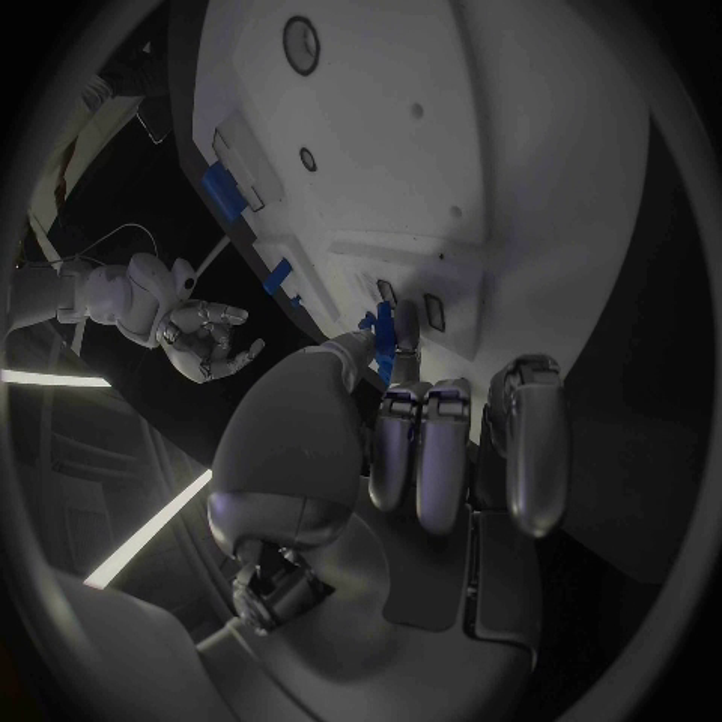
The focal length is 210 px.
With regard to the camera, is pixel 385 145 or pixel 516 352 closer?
pixel 385 145

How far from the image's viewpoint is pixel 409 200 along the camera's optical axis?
72 mm

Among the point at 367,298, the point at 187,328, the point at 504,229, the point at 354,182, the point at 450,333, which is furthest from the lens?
the point at 187,328

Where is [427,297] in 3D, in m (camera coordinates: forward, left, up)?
(0.107, -0.035, 0.028)

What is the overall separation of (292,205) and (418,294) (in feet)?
0.413

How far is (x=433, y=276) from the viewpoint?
94 mm

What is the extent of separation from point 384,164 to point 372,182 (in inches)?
0.45

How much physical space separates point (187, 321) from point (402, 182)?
0.306m

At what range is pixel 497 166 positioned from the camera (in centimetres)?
4.7

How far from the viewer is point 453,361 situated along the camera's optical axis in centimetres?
14.7

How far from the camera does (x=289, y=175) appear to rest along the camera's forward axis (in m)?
0.120

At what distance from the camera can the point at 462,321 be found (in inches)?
3.93

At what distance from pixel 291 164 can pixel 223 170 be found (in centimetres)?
12.7

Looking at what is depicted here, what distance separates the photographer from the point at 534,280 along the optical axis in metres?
0.062

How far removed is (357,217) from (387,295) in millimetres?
48

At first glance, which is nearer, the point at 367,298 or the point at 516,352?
the point at 516,352

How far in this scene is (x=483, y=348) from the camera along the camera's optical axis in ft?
0.369

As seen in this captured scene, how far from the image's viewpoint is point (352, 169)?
0.078 metres

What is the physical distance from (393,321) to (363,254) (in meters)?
0.040

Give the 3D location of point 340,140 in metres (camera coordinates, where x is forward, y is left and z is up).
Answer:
(0.069, 0.010, 0.077)

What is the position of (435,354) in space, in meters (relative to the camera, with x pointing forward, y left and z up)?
(0.160, -0.058, 0.004)

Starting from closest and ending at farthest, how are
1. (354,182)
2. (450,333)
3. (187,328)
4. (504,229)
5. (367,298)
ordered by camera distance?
(504,229), (354,182), (450,333), (367,298), (187,328)
